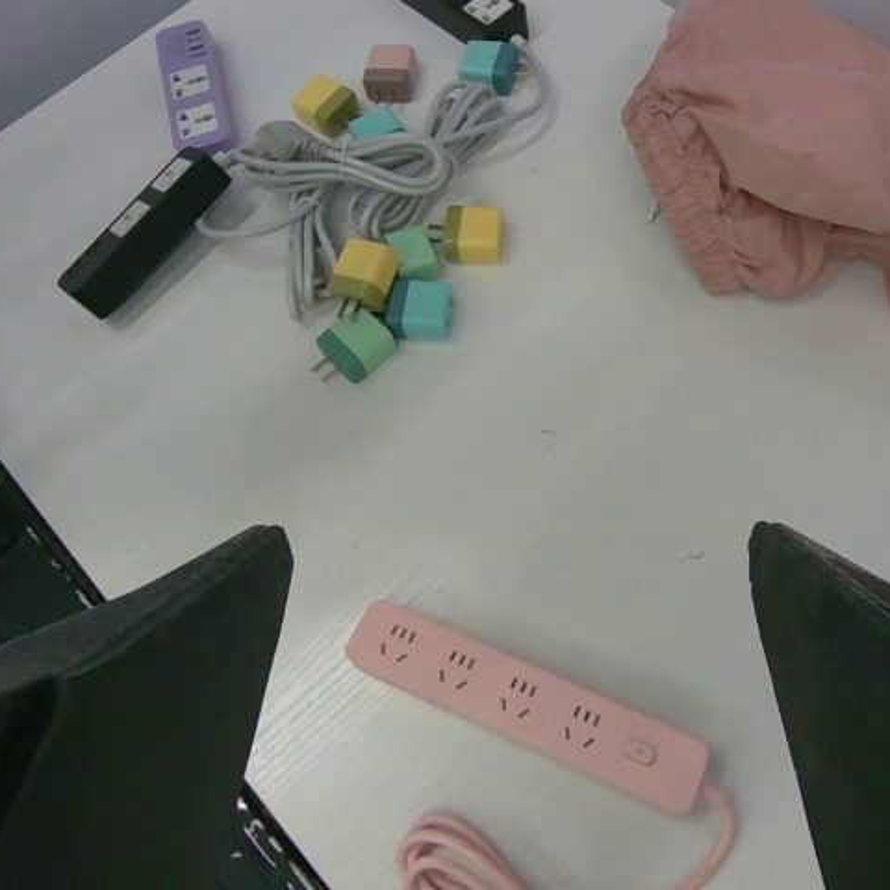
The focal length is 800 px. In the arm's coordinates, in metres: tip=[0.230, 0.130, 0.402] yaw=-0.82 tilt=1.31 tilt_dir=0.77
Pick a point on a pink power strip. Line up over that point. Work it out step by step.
Pink power strip: pixel (577, 727)
Spot straight below the gripper: (565, 724)
Offset right in the image ≈ 0.007 m
Offset up in the image ≈ -0.001 m
Image right, in the arm's axes = (cos(yaw), sin(yaw)) = (cos(-0.82), sin(-0.82)) = (0.682, -0.731)
Image up, in the arm's axes = (-sin(yaw), cos(yaw)) = (0.731, 0.682)
Move = offset right × image right + offset up × image up = 0.007 × (0.682, -0.731) + (-0.001) × (0.731, 0.682) = (0.004, -0.006) m
New position = tip + move = (0.230, 0.130) + (0.004, -0.006) = (0.234, 0.124) m
Distance to move = √(0.004² + (-0.006)²) = 0.007 m
Lined up before moving (within 0.02 m)? 0.007 < 0.02, so yes
